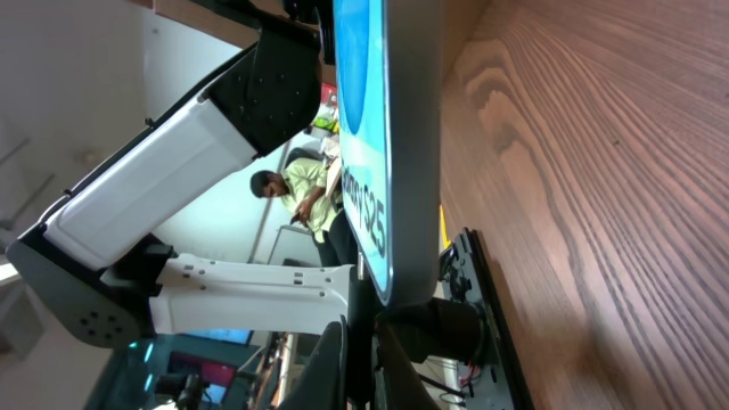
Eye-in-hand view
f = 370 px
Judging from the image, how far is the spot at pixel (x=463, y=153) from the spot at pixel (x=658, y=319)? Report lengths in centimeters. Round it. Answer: 38 cm
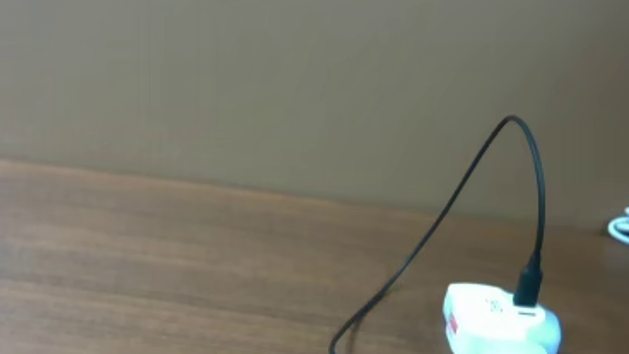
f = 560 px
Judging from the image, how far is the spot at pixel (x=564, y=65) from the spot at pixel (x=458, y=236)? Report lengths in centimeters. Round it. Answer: 20 cm
